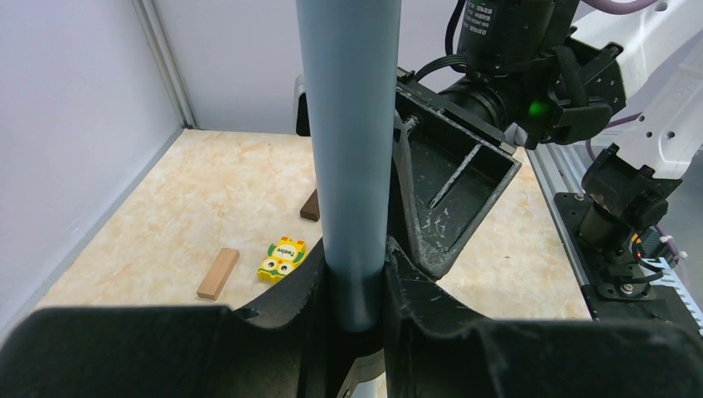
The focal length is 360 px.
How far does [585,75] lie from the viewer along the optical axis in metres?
0.263

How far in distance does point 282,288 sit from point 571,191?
64.3 centimetres

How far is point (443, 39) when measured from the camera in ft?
2.084

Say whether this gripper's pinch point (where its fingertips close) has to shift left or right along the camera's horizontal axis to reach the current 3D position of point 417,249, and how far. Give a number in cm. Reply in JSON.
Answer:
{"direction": "right", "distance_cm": 2.7}

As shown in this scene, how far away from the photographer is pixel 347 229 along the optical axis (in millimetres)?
90

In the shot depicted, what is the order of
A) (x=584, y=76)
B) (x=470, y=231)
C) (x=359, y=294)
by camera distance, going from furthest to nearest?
(x=584, y=76), (x=470, y=231), (x=359, y=294)

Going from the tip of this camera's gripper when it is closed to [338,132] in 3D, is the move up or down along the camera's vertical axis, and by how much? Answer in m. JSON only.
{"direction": "up", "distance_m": 0.032}

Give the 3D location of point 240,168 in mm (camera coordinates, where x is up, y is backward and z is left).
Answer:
(56, -663, 216)

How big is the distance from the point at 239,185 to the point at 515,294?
0.468 metres

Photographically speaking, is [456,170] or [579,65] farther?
[579,65]

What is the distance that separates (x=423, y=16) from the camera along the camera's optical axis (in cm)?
61.4

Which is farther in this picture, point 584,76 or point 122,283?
point 122,283

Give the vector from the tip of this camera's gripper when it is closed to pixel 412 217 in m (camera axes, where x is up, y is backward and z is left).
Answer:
(0.011, -0.016, -0.025)

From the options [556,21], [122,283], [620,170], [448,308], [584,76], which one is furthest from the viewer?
[122,283]

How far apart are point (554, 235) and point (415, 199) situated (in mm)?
448

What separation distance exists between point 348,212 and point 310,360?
0.033m

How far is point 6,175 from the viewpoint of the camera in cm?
44.4

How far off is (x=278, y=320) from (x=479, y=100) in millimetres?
216

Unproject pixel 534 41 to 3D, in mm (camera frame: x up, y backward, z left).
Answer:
(103, -232, -115)

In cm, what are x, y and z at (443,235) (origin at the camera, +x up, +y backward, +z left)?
(-1.7, -16.9, -4.1)

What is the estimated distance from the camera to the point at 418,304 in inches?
3.19

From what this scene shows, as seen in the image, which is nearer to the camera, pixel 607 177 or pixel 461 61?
pixel 461 61

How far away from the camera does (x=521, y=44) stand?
22.9 cm

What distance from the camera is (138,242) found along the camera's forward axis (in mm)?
535

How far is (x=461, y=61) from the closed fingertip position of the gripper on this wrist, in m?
0.170

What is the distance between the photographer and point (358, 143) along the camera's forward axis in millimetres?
72

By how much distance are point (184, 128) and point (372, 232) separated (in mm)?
789
